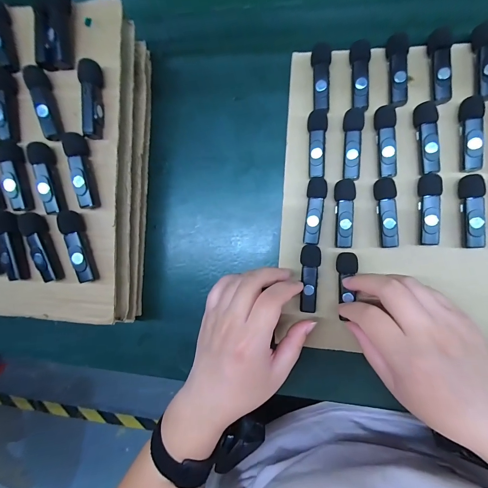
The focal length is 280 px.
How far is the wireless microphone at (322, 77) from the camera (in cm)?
26.8
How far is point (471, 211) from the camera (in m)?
0.241
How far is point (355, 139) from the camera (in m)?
0.259
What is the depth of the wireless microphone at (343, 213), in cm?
26.7
